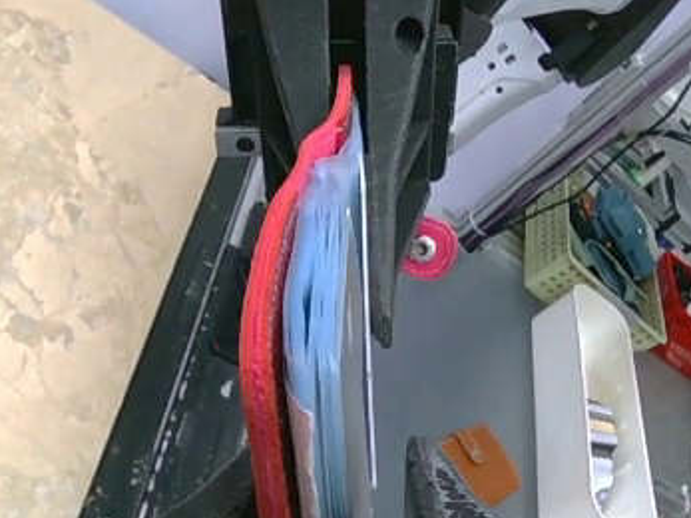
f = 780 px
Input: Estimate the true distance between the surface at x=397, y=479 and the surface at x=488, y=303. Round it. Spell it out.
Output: thirteen inches
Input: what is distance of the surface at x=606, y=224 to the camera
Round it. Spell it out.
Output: forty-three inches
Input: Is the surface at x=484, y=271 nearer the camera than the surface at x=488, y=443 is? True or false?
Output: false
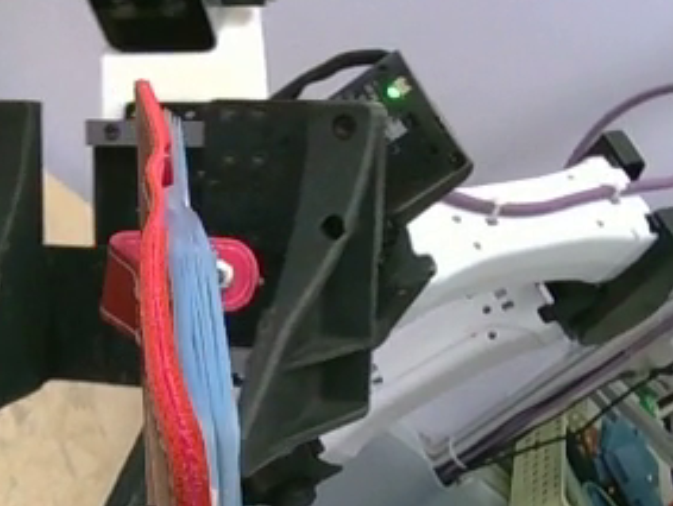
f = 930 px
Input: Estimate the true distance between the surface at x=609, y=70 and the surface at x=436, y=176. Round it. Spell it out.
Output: nineteen inches
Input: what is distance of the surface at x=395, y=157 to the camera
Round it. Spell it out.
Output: fifteen inches
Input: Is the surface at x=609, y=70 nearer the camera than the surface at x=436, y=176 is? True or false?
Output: false
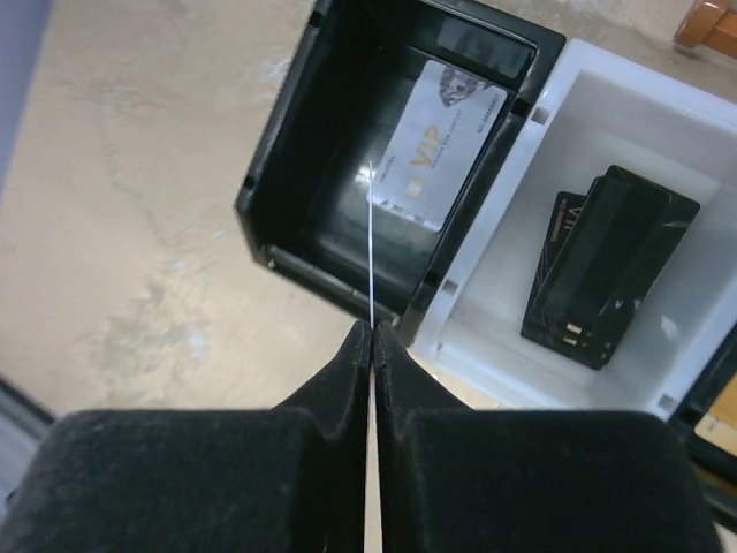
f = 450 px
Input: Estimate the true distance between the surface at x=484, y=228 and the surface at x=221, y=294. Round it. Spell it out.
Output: nine inches
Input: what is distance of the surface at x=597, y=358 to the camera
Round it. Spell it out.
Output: eleven inches
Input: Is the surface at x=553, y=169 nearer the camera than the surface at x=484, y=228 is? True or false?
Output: false
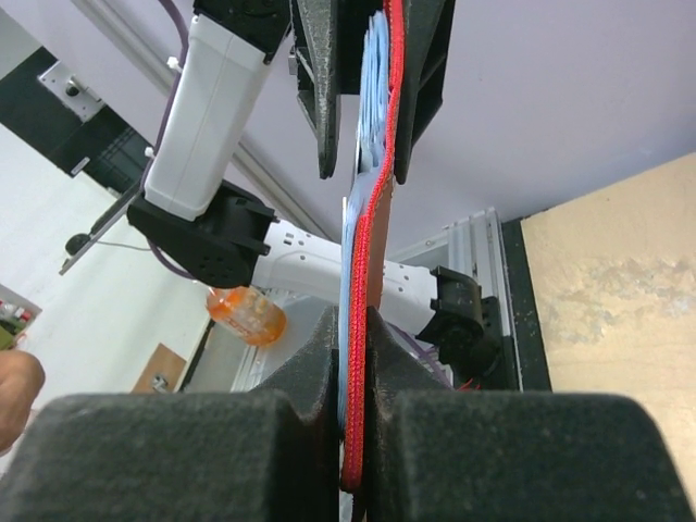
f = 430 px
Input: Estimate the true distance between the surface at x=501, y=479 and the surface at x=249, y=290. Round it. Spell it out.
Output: thirty-three inches
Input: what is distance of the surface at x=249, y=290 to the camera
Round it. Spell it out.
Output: thirty-three inches
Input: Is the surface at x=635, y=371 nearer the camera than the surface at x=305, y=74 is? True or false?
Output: false
